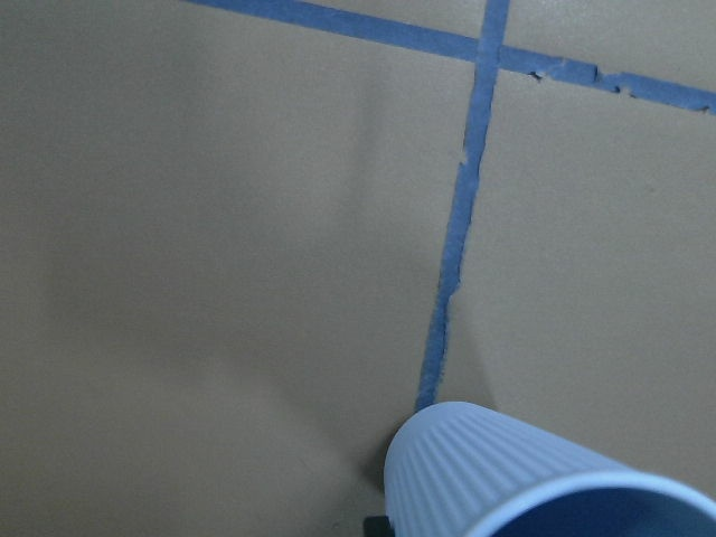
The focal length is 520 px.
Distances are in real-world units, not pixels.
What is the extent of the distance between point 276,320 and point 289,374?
2.3cm

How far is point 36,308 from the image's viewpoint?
204 mm

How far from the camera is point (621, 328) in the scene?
0.23 metres

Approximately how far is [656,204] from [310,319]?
157 mm

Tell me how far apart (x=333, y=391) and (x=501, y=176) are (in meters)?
0.11

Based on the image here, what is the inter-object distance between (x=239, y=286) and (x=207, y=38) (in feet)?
0.33

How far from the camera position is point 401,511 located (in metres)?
0.17

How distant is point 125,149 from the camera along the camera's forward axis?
8.08 inches

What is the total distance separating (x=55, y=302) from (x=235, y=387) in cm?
7.8

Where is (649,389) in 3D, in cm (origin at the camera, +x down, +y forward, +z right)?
(5.2, 22.6, 12.7)

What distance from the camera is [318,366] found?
21.4 cm

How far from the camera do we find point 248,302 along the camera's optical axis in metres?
0.21

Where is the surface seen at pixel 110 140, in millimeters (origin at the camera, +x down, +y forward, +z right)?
(-52, 205, -98)

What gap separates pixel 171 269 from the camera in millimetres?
208

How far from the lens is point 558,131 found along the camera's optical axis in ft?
0.72

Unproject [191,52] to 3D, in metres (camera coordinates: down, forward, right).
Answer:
(-0.087, 0.207, -0.066)

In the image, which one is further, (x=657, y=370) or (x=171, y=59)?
(x=657, y=370)

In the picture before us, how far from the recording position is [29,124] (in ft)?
0.66

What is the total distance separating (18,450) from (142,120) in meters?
0.14
